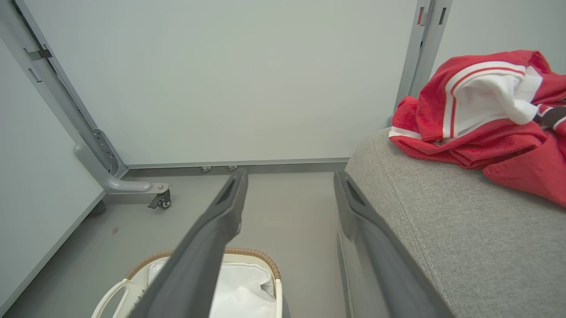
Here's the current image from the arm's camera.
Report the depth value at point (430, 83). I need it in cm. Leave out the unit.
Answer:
26.9
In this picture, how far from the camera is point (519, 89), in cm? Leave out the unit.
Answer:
20.3
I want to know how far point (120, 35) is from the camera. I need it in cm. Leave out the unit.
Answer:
54.2
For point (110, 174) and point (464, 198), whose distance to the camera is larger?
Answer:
point (110, 174)
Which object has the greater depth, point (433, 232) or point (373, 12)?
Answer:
point (373, 12)
